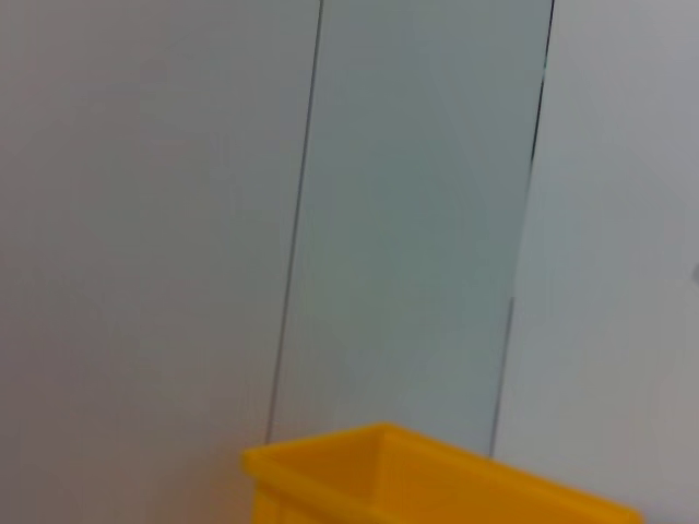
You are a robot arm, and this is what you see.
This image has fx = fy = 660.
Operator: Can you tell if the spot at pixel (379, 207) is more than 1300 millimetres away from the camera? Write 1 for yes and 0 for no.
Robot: 0
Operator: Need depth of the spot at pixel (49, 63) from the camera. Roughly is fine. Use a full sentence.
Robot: The spot at pixel (49, 63) has a depth from the camera of 319 millimetres.
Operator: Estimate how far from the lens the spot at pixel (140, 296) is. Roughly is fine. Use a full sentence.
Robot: The depth of the spot at pixel (140, 296) is 372 millimetres.
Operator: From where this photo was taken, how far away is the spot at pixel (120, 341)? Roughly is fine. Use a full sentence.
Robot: The z-distance from the camera to the spot at pixel (120, 341) is 366 millimetres.
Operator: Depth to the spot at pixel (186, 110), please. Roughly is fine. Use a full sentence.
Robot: The z-distance from the camera to the spot at pixel (186, 110) is 381 millimetres.
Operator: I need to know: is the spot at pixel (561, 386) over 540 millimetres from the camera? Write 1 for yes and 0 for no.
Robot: 1
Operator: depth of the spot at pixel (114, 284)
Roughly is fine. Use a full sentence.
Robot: Along the camera's viewing axis, the spot at pixel (114, 284) is 358 millimetres out.
